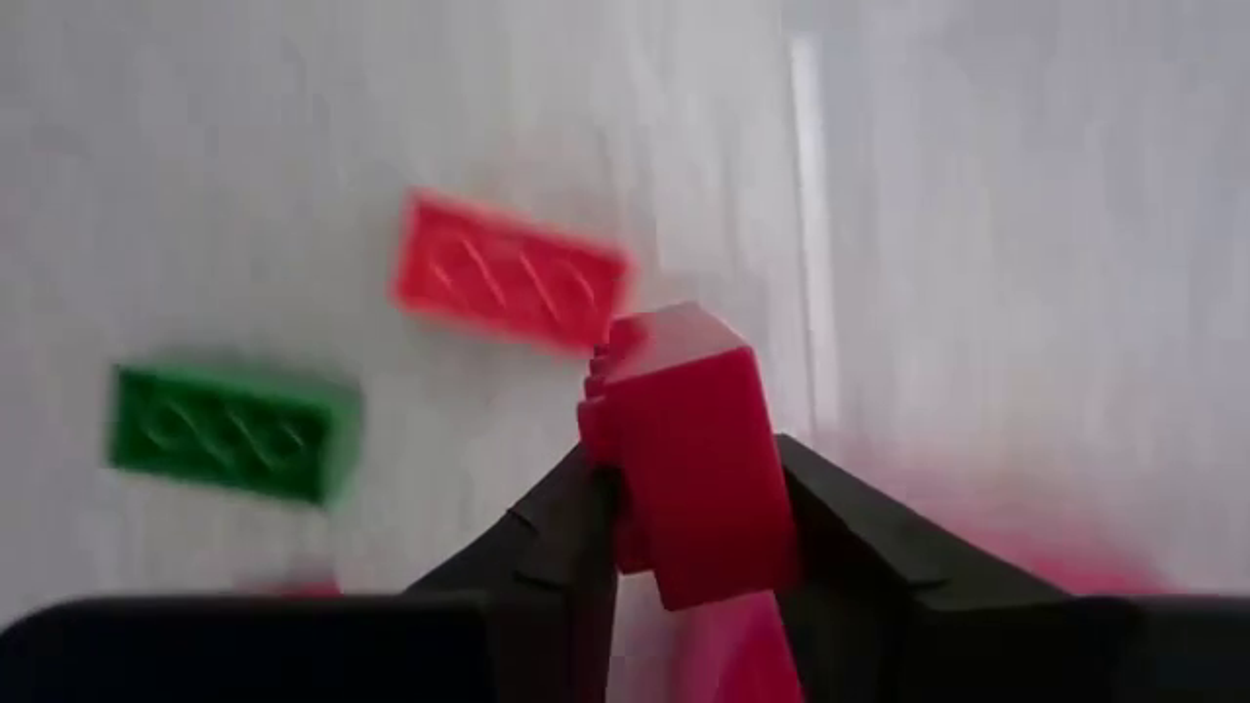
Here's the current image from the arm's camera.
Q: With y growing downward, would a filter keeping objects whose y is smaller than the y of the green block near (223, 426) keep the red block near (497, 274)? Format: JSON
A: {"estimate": "yes"}
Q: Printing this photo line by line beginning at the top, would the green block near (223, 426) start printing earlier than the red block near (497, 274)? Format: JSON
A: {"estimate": "no"}
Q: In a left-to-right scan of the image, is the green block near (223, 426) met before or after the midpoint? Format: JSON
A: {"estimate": "before"}
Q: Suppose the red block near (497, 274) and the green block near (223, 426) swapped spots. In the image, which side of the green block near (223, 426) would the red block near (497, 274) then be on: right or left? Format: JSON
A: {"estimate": "left"}
